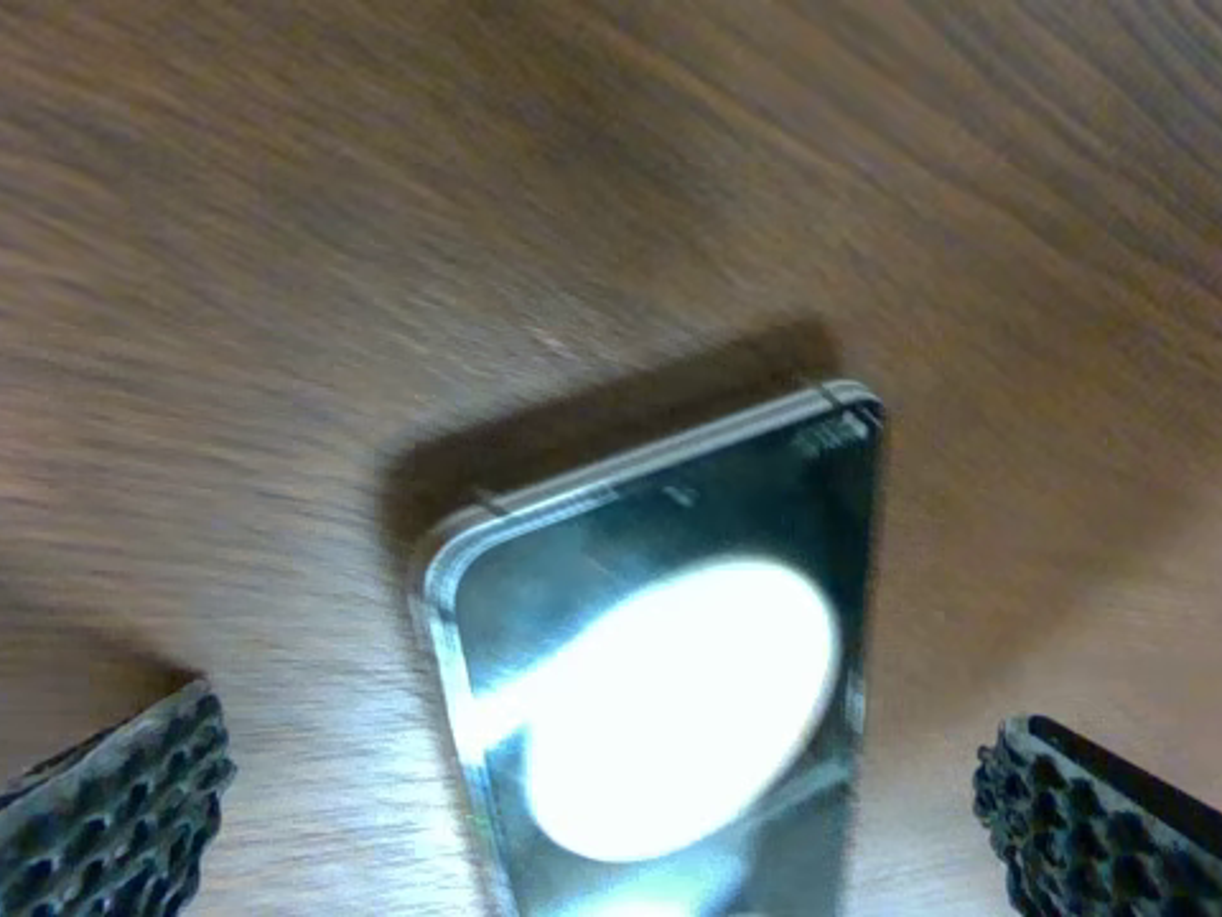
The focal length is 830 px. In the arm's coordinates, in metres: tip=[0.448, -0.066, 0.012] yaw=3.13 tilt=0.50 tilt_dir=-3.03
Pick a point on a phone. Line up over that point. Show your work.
Phone: at (637, 594)
Where the gripper would land: (539, 654)
Offset right in the picture ≈ 0.015 m
Offset up in the picture ≈ 0.005 m
Picture right, in the arm's axes = (cos(yaw), sin(yaw)) = (cos(3.13), sin(3.13)) = (-1.000, 0.012)
Picture up, in the arm's axes = (-sin(yaw), cos(yaw)) = (-0.012, -1.000)
Move = offset right * picture right + offset up * picture up = 0.015 * (-1.000, 0.012) + 0.005 * (-0.012, -1.000) = (-0.015, -0.005) m
Target = tip + move = (0.448, -0.066) + (-0.015, -0.005) = (0.433, -0.071) m
Length of the move = sqrt((-0.015)^2 + (-0.005)^2) = 0.016 m
Lined up before the move (within 0.02 m)? 0.016 < 0.02, so yes
